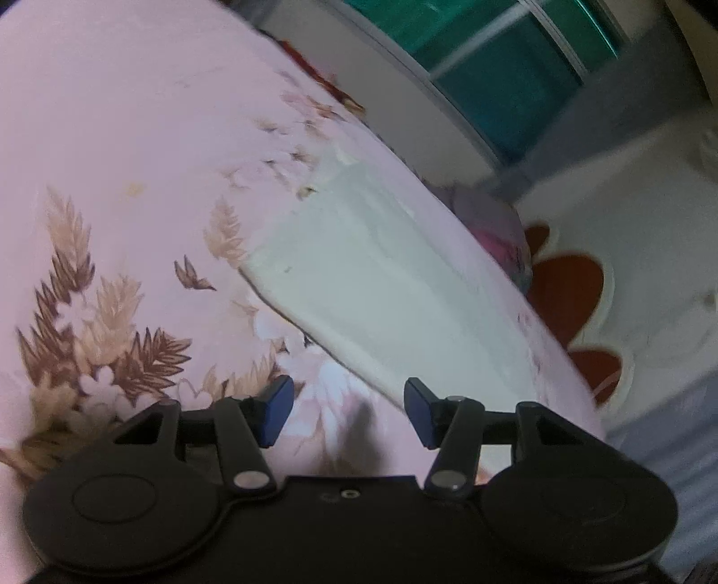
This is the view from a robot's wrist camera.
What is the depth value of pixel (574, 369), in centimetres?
~88.5cm.
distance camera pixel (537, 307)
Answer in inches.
~61.6in.
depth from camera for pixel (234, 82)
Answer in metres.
~0.260m.
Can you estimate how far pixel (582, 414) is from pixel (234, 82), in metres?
~1.002m.
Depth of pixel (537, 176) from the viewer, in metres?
~1.788m.
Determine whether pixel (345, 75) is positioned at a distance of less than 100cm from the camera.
No.
